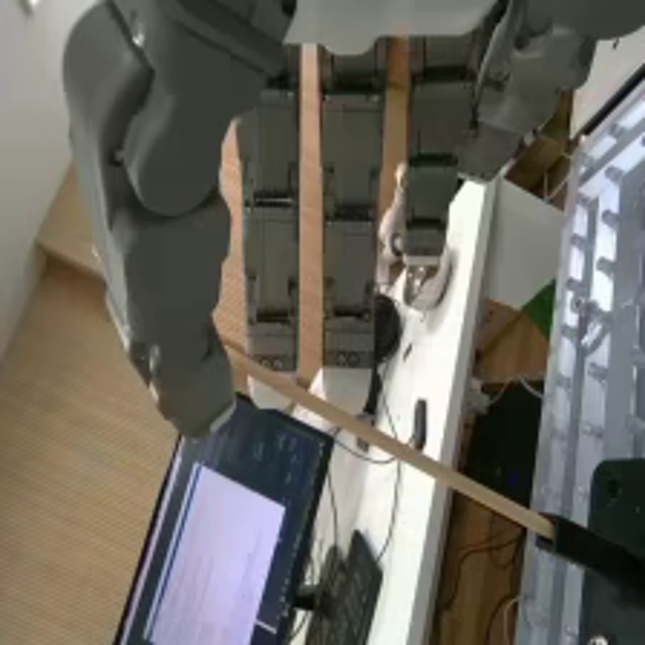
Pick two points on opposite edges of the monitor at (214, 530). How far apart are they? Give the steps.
Real size ~ 32.4 cm
Edge pixels: (157, 513), (306, 558)
Size in the image = sqrt((306 - 157)**2 + (558 - 513)**2) = 156 px
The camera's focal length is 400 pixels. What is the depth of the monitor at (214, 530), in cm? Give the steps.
Distance = focal length * real size / size in the image = 400 * 32.4 / 156 = 83.1 cm
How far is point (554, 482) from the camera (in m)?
0.221
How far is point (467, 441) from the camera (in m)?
1.047
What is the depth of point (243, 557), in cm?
81.3
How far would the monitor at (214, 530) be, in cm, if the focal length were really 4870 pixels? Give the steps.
Distance = focal length * real size / size in the image = 4870 * 32.4 / 156 = 1011.5 cm
